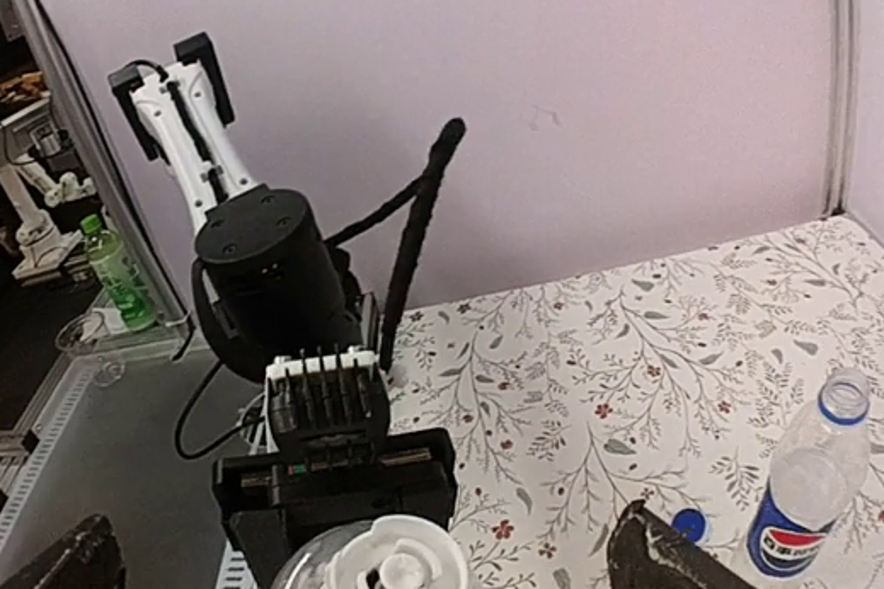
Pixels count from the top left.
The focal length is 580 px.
Input: I want to know the distance between the gripper fingertips and the Pepsi bottle. (Unit: mm) No need to be exact.
Output: roughly 290 millimeters
